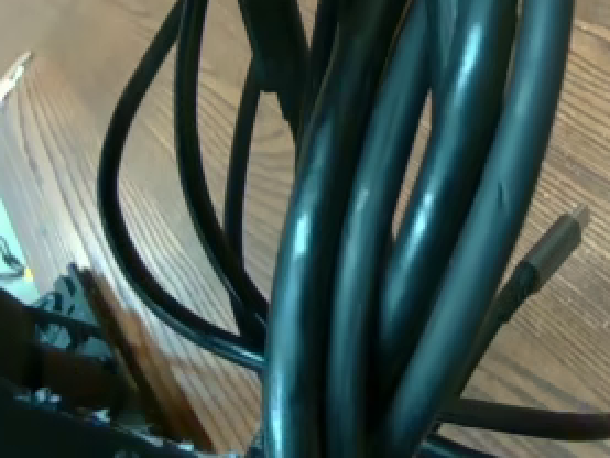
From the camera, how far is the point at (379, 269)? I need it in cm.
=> Depth: 6.5 cm.
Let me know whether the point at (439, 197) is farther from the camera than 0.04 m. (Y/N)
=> Y
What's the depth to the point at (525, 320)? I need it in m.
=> I'd say 0.359 m.
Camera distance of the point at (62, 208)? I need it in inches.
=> Approximately 28.0 in.
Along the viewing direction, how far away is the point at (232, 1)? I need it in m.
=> It's roughly 0.660 m from the lens.
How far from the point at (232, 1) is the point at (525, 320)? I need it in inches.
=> About 17.1 in apart.
